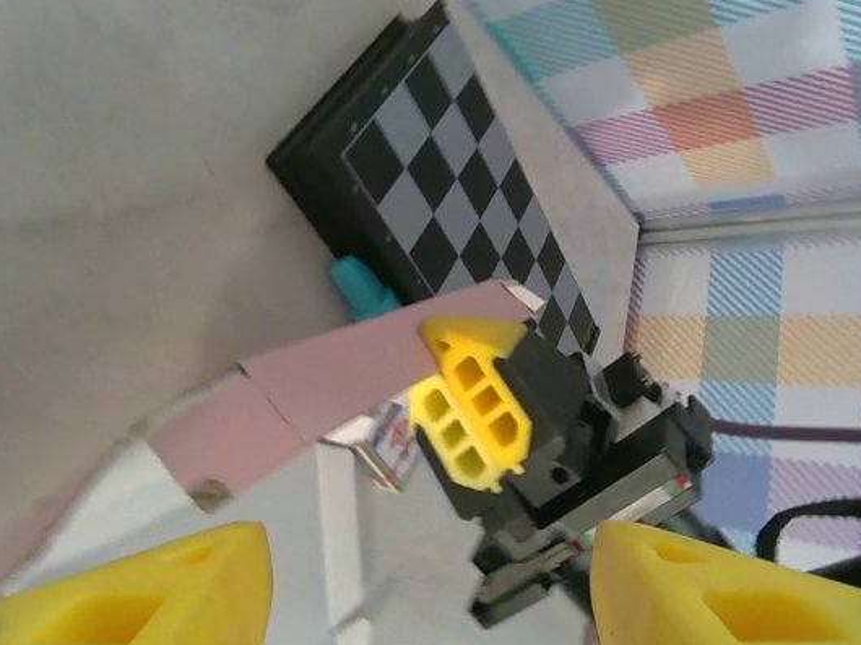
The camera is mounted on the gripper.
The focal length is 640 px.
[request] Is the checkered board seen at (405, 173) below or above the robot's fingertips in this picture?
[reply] above
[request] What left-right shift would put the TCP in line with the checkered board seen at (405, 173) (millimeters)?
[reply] 14 mm left
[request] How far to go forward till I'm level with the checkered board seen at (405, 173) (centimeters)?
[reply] 34.7 cm
